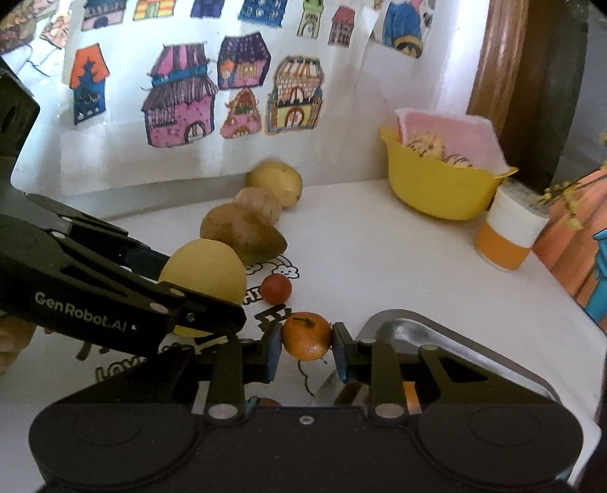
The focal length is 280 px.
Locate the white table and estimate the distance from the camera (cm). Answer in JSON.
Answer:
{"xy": [398, 243], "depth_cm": 31.9}

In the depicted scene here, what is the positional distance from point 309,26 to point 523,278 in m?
0.424

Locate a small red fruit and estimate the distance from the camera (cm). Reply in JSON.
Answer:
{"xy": [275, 289], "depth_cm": 21.1}

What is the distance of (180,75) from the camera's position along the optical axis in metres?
0.213

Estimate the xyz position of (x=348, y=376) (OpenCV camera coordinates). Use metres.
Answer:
(0.016, 0.044, 0.100)

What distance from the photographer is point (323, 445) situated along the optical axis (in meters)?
0.045

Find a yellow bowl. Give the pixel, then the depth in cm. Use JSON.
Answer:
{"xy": [436, 190], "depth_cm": 33.3}

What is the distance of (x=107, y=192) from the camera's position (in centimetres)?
25.0

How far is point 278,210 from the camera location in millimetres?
277

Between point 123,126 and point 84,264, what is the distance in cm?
21.1

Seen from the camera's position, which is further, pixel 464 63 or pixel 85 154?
pixel 464 63

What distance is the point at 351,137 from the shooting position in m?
0.393

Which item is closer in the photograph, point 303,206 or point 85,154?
point 85,154

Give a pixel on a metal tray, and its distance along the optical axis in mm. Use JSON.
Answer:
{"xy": [455, 341], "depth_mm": 193}

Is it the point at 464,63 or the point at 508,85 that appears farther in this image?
the point at 464,63

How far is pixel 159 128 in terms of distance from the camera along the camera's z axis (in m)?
0.239

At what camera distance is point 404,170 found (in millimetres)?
354

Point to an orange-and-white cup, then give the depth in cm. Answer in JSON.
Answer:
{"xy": [504, 239], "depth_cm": 29.2}

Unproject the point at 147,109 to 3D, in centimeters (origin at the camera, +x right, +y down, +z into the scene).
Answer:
(-15.8, -15.1, 22.0)

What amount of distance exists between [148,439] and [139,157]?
286 mm

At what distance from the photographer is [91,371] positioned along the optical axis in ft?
0.453

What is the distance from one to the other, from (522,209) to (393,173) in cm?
19.4
